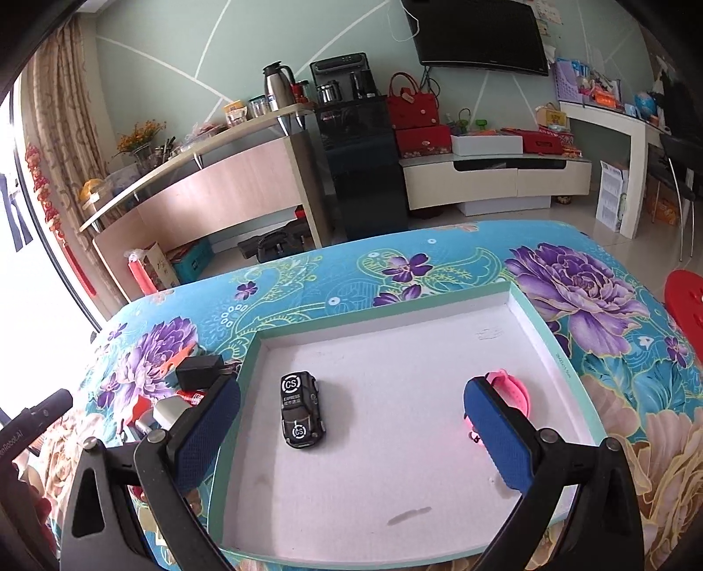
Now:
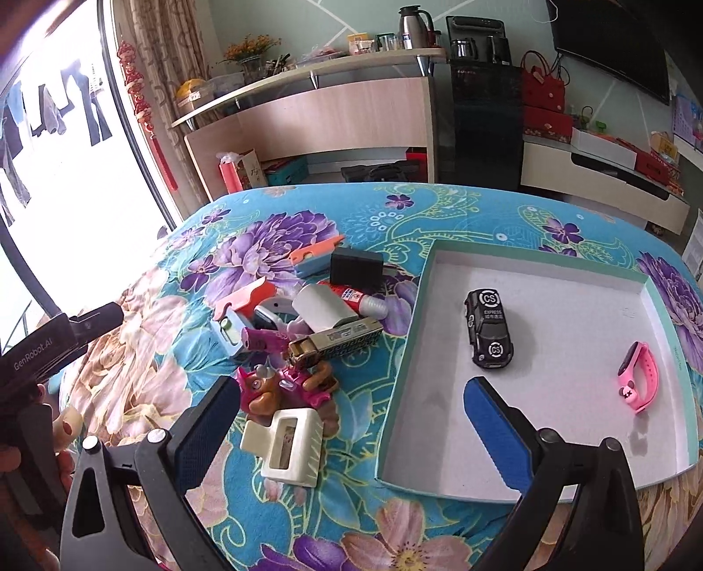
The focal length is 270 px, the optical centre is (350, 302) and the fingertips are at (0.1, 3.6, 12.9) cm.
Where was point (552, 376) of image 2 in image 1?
[375, 440]
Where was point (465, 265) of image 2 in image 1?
[293, 345]
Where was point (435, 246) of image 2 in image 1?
[260, 337]
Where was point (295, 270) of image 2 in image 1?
[165, 382]
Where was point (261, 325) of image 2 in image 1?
[142, 435]
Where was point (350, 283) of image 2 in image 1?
[197, 389]
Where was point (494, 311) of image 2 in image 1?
[293, 396]
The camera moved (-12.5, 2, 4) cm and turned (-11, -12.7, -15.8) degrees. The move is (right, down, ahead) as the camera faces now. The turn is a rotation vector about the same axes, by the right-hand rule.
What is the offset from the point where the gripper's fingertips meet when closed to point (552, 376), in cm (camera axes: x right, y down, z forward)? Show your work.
Same point in image 1: (375, 440)
Lens distortion: too large to triangulate
Depth by eye ~ 16.6 cm
Right of the camera ~ 16.3 cm
Down from the camera ~ 5.9 cm
Offset = (right, down, depth) - fingertips = (16.3, 5.9, 16.6) - (0.1, 3.6, 12.9) = (16.2, 2.3, 3.7) cm
Between the fingers? no
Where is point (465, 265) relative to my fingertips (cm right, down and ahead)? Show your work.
Same point in image 1: (293, 345)
Lens distortion: too large to triangulate
Depth by eye ~ 27.0 cm
Right of the camera ~ 12.5 cm
Down from the camera ~ -4.0 cm
Offset = (right, down, depth) - fingertips = (12.5, -4.0, 27.0) - (0.1, 3.6, 12.9) = (12.4, -7.6, 14.1) cm
Between the fingers? no
